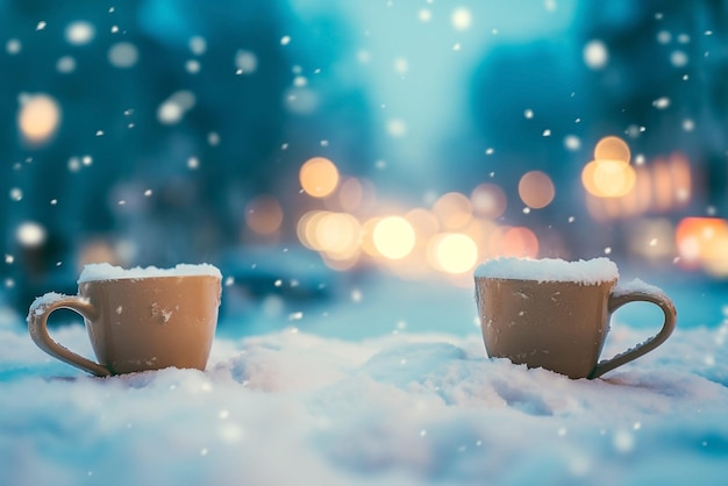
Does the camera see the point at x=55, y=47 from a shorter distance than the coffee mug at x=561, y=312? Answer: no
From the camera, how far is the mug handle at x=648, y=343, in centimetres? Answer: About 62 cm from the camera.
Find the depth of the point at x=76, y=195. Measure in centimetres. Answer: It's 92 cm away.
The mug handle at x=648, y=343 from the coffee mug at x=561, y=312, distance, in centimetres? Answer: Looks like 6 cm.
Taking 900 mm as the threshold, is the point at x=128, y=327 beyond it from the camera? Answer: no
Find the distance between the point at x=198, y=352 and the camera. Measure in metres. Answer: Around 0.63 m.
